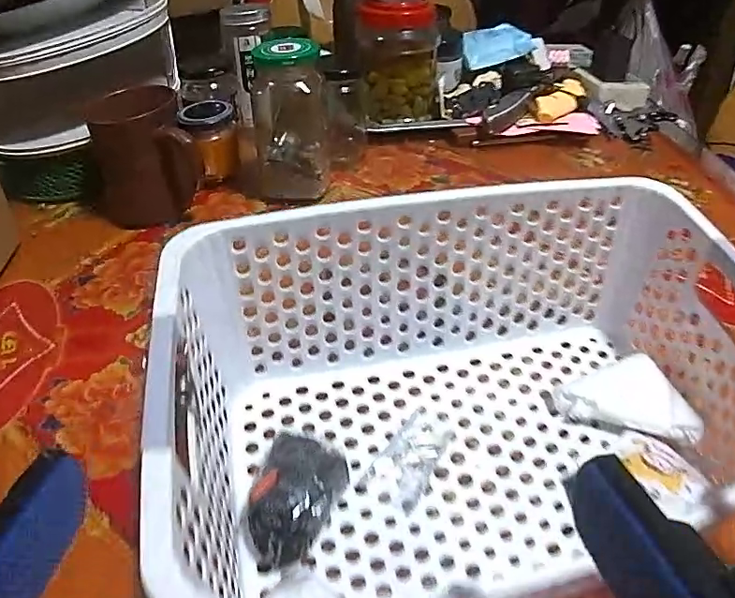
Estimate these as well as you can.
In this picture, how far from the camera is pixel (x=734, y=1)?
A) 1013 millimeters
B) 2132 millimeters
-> A)
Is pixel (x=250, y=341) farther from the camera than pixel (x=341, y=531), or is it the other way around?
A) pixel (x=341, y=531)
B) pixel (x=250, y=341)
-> B)
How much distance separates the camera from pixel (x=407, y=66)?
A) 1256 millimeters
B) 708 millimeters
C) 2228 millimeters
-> B)
